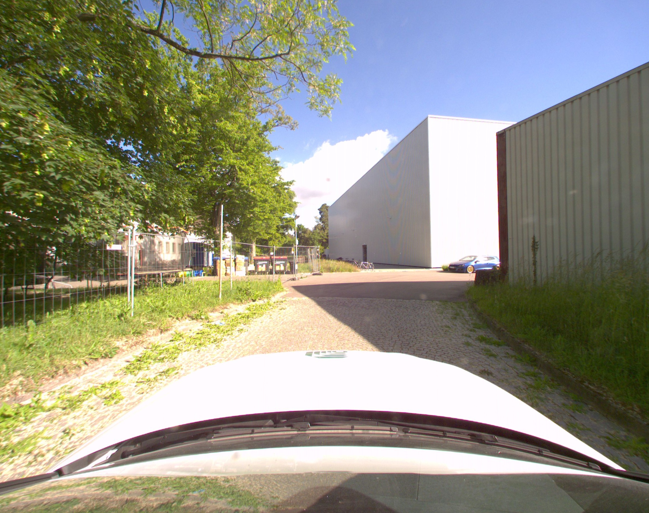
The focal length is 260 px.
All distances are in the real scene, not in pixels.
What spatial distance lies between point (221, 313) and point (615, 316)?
724 cm

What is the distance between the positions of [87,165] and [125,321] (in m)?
2.88

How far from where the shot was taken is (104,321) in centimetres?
459

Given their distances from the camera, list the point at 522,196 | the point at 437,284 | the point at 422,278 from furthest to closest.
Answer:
the point at 422,278, the point at 437,284, the point at 522,196

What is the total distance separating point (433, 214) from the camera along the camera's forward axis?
24.5m

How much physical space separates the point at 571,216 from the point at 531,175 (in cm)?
176

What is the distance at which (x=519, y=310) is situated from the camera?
5.38 metres

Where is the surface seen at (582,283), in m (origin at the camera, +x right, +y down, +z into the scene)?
(4.04, 0.42, 4.09)

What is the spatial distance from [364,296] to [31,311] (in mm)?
9044

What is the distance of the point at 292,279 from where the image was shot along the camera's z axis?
15342 millimetres

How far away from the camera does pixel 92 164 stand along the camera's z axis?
2980mm

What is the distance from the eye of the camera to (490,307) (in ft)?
19.6

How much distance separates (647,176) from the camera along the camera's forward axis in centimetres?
555

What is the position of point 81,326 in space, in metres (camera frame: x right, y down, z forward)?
(-3.92, 1.11, 4.17)

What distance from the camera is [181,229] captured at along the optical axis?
25.6 feet

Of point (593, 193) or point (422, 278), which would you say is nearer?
point (593, 193)

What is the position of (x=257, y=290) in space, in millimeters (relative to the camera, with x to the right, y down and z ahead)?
(-2346, 1171, 9020)

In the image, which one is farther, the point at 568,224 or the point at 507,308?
the point at 568,224

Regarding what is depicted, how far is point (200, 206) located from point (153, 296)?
1030 centimetres

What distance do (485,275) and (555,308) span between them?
551cm

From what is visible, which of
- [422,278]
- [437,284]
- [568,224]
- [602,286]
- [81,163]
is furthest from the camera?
[422,278]

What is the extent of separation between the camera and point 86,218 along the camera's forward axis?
3.84 m
